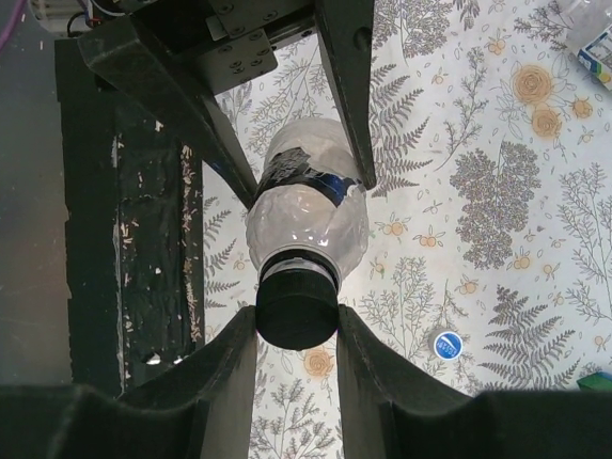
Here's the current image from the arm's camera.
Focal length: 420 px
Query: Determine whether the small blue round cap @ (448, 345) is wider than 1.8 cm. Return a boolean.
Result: true
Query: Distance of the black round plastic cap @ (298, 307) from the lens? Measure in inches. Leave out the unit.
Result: 5.5
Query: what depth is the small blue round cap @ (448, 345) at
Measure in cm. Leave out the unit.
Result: 40.7
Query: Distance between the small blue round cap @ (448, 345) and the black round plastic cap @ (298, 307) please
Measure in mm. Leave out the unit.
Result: 310
